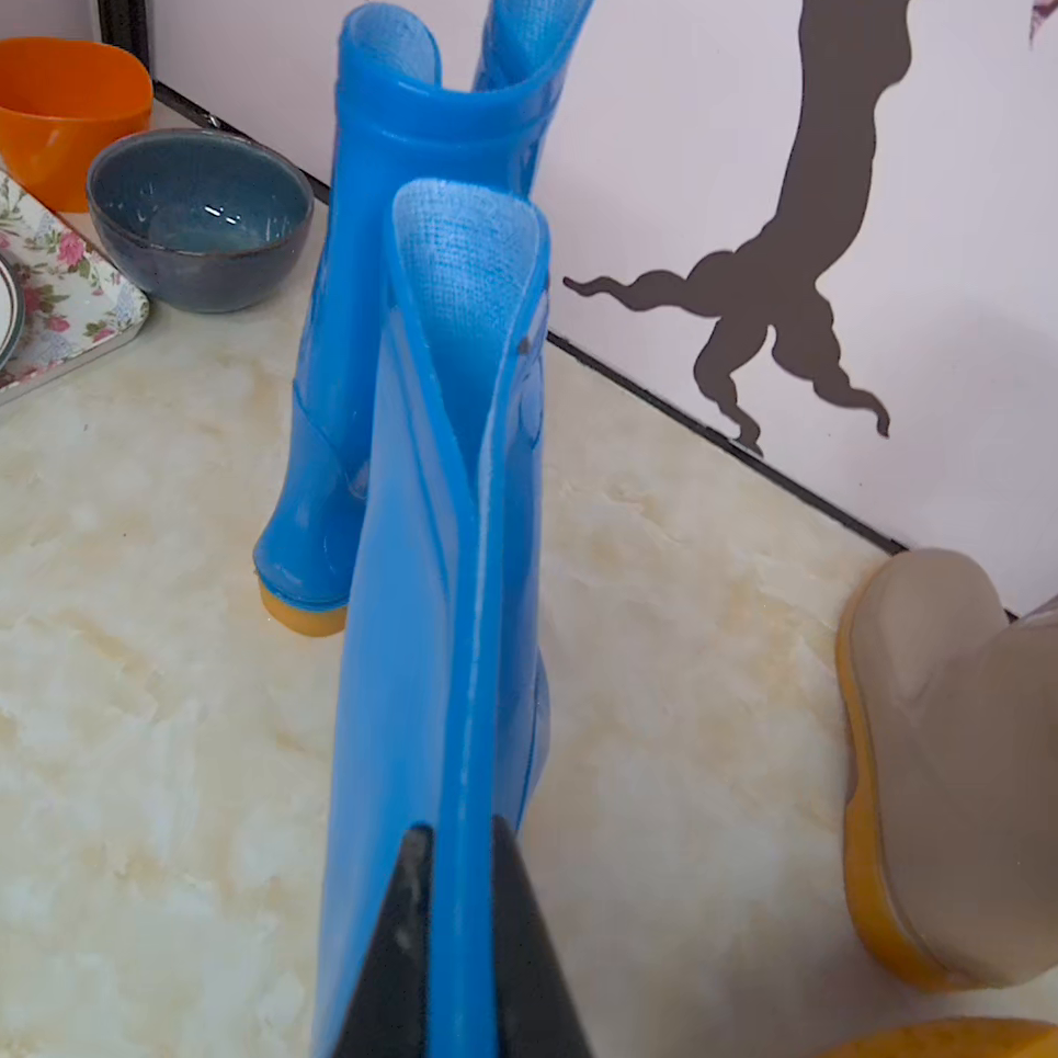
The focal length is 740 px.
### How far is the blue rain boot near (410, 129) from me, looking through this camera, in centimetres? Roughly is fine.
18 cm

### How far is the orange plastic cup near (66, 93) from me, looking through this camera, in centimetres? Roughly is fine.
55 cm

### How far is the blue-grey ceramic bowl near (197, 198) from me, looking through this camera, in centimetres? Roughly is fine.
53 cm

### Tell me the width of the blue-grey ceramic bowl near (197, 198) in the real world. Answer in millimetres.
138 mm

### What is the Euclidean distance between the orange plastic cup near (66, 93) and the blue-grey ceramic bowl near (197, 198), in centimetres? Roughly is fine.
14 cm

